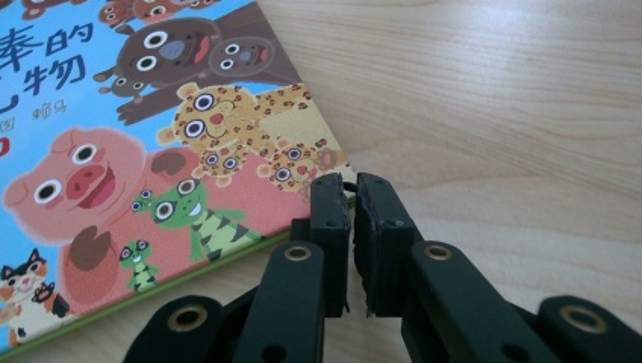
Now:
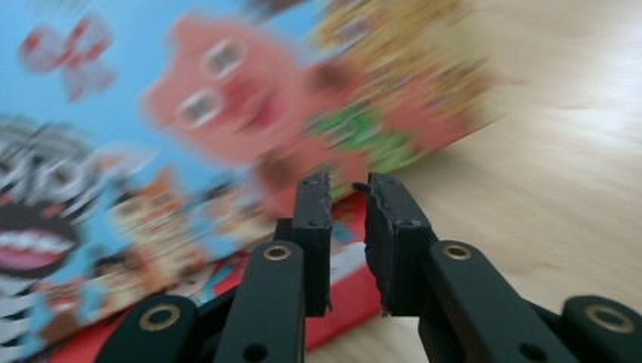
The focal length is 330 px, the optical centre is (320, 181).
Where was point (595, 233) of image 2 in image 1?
[319, 76]
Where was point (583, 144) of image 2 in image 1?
[318, 16]
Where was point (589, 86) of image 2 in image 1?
out of view
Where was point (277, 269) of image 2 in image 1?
on the gripper
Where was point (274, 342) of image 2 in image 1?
on the gripper
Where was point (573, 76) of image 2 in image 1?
out of view
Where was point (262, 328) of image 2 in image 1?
on the gripper
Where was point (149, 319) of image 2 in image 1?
on the gripper
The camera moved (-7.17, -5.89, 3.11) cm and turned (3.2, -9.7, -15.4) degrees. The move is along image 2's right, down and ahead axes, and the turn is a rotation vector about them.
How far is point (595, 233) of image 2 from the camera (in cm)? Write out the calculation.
Same point in image 1: (319, 76)
Lens distortion: small
Without the rotation = (319, 76) rotated by (-3.2, 9.7, 15.4) degrees = (400, 105)
Parallax in x = 400 - 595 = -195 px
Pixels from centre = 400 - 320 = 80 px
Depth = (focal length · move right - pixels from centre · move ahead) / parallax = (330 · (-7.17) - 80 · 3.11) / (-195) = (-2366.1 - 248.8) / (-195) = -2614.9 / (-195) = 13.4 cm
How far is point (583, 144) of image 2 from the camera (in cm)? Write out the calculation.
Same point in image 1: (318, 16)
Lens distortion: small
Without the rotation = (318, 16) rotated by (-3.2, 9.7, 15.4) degrees = (415, 47)
Parallax in x = 415 - 583 = -168 px
Pixels from centre = 415 - 320 = 95 px
Depth = (focal length · move right - pixels from centre · move ahead) / parallax = (330 · (-7.17) - 95 · 3.11) / (-168) = (-2366.1 - 295.45) / (-168) = -2661.55 / (-168) = 15.8 cm
